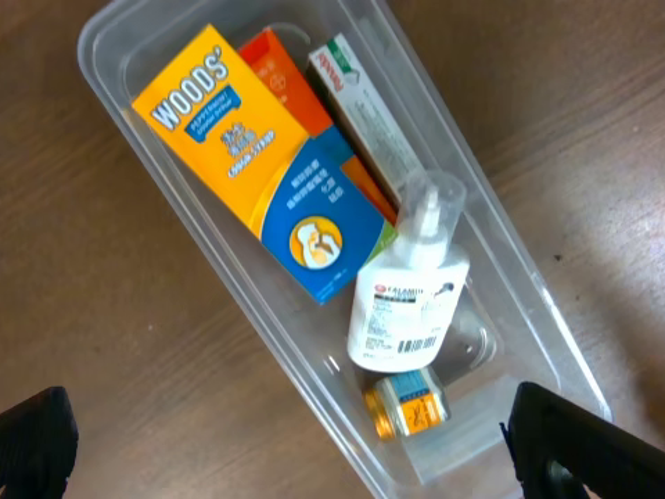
### Range to the big smooth white plastic bottle seen at (410,282)? Use millimeters. A rough figure will do.
I'd estimate 248 mm.

### Range to the orange box seen at (265,56)? Use millimeters. A rough figure will do.
I'd estimate 255 mm.

### The orange box seen at (265,56), left or right of the fingertips, and how much? Use millimeters. A rough figure will do.
Best guess: 18 mm left.

### How far left or right of the fingertips is the big smooth white plastic bottle seen at (410,282)? Use millimeters. A rough figure will do.
Probably 63 mm right.

